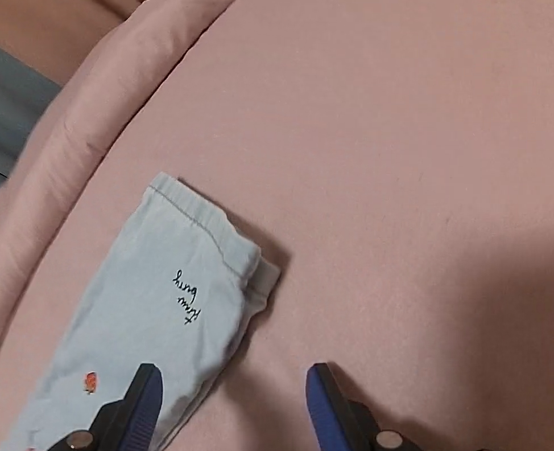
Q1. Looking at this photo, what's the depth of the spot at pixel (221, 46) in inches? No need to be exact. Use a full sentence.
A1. The spot at pixel (221, 46) has a depth from the camera of 14 inches.

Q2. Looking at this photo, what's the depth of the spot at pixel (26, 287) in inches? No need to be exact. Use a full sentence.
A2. The spot at pixel (26, 287) has a depth from the camera of 18 inches.

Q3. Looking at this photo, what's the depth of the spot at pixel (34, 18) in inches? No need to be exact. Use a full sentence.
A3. The spot at pixel (34, 18) has a depth from the camera of 33 inches.

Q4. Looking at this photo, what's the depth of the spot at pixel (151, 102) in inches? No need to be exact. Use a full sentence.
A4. The spot at pixel (151, 102) has a depth from the camera of 17 inches.

